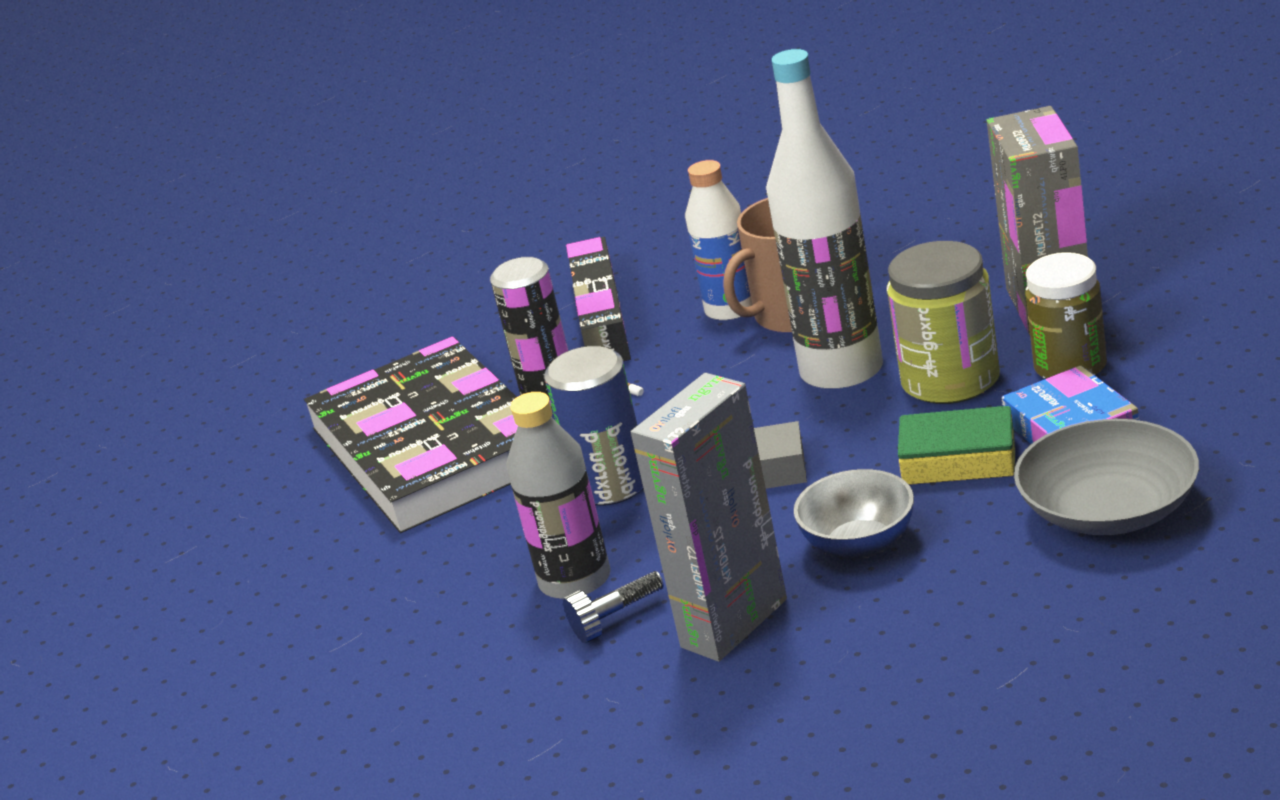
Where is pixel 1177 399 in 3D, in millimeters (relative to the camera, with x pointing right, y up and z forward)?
(446, 0, 1729)

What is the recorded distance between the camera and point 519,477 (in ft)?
5.261

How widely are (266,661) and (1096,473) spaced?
2.219 ft

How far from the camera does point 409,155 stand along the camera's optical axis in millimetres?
2483

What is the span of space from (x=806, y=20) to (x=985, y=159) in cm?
50.6

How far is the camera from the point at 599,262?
2.050 m

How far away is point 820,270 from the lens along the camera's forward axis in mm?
1787

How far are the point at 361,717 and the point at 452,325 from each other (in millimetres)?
603

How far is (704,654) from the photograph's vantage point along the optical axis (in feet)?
5.107

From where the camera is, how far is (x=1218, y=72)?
2.248 m

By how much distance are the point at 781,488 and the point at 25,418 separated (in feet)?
2.704

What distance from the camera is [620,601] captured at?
1.601 metres

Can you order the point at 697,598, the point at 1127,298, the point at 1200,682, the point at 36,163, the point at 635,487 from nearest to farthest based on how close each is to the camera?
1. the point at 1200,682
2. the point at 697,598
3. the point at 635,487
4. the point at 1127,298
5. the point at 36,163

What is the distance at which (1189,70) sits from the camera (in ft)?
7.435

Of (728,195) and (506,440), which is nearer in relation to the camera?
(506,440)

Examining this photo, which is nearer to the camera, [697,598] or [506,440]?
[697,598]

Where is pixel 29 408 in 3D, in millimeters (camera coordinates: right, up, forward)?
(-619, -9, 2114)

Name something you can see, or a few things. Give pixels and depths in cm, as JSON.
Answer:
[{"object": "bowl", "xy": [1107, 475], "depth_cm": 164.9}]
